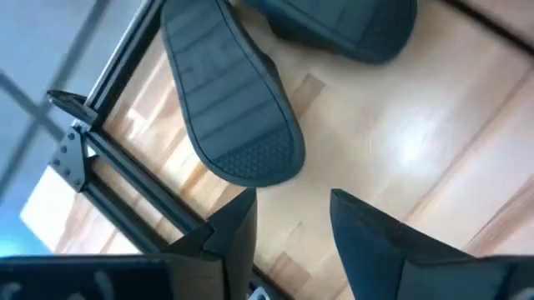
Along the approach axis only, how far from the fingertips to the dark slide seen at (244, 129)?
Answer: 0.122 meters ahead.
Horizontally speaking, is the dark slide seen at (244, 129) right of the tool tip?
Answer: no
